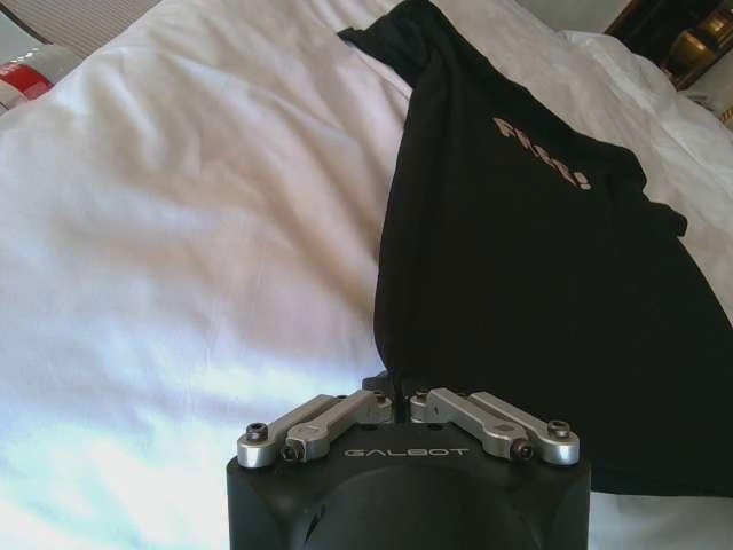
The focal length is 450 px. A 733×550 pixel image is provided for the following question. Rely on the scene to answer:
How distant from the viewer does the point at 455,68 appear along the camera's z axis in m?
0.486

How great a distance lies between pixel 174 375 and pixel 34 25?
555 mm

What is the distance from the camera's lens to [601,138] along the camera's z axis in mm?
854

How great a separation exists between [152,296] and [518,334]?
0.791ft

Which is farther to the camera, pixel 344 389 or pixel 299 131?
pixel 299 131

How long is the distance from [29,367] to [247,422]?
0.300ft

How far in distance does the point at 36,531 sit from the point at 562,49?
57.25 inches

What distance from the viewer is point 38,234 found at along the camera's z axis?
206mm

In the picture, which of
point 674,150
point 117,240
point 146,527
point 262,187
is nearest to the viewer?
point 146,527

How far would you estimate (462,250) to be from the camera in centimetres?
34.1

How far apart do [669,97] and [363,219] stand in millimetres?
1613

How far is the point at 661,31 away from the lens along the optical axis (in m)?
3.112

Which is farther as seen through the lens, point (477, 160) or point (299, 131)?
point (477, 160)

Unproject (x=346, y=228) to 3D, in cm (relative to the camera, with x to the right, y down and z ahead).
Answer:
(-1.4, -3.4, 29.4)

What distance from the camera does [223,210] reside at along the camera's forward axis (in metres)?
0.258

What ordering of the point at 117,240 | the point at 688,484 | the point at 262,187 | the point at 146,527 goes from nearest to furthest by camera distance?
the point at 146,527, the point at 117,240, the point at 262,187, the point at 688,484

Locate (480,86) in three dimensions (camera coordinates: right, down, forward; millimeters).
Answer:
(130, -227, 522)

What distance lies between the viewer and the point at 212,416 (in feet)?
0.664

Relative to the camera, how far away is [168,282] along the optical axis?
21.8cm

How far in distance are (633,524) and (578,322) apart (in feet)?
0.493

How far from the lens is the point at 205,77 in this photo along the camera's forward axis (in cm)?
33.6

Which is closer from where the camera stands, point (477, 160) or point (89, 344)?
point (89, 344)

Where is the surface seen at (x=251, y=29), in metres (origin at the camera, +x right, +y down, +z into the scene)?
(-0.107, -0.230, 0.408)
